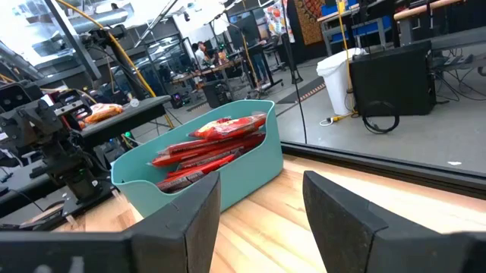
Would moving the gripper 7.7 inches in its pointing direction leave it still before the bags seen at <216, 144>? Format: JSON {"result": true}
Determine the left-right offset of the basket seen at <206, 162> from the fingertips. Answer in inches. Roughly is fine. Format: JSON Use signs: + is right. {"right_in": -3}
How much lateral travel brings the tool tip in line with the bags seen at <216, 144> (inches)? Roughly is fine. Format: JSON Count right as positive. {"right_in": -2}
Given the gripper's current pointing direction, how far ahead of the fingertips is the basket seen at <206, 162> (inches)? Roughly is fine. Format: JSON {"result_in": 10}
